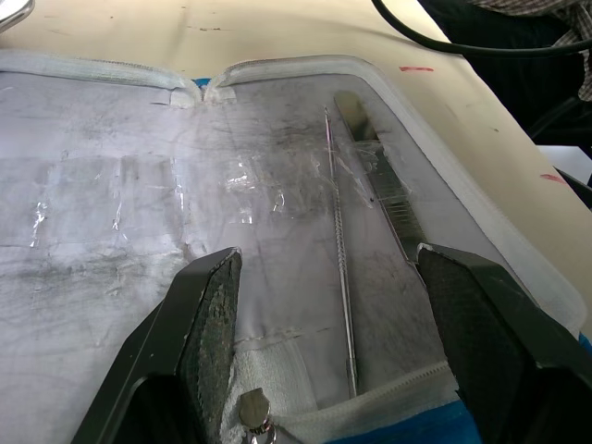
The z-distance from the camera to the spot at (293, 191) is 12.1 centimetres.
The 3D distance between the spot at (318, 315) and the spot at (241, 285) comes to 2.2 centimetres.
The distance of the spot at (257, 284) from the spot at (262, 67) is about 11.7 centimetres.
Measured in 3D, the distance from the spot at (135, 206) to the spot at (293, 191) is 4.9 centimetres.
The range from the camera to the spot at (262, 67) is 17.2 centimetres.
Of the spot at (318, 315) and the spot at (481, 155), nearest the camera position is the spot at (318, 315).
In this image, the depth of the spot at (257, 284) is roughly 9.8 centimetres.
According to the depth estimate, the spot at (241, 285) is 9.7 centimetres from the camera.
